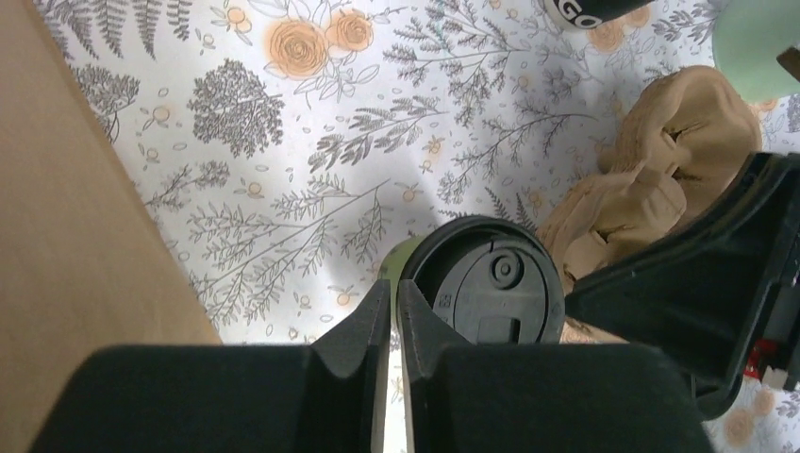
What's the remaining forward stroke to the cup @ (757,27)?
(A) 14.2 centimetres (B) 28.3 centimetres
(B) 28.3 centimetres
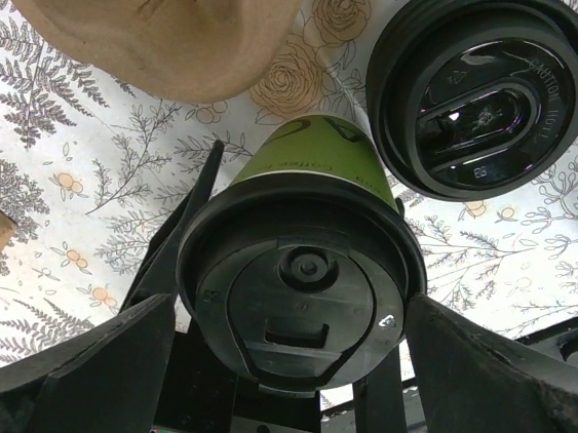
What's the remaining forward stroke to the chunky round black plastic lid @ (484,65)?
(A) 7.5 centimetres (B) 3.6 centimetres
(A) 7.5 centimetres
